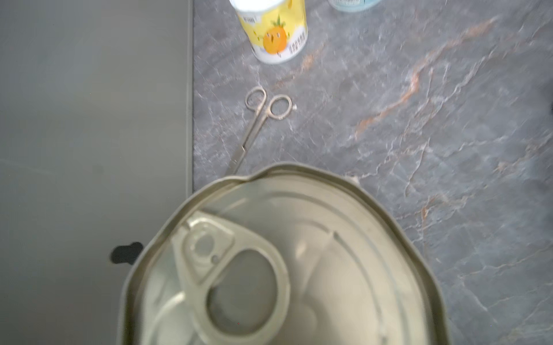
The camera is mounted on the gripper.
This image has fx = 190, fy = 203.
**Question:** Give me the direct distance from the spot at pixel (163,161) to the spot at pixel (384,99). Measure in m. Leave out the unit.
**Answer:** 0.222

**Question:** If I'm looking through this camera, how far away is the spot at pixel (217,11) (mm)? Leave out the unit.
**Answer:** 302

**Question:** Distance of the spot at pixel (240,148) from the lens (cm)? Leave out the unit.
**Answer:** 21.7

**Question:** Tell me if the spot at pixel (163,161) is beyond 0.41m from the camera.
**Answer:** No.

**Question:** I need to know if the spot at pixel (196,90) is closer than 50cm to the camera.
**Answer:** Yes.

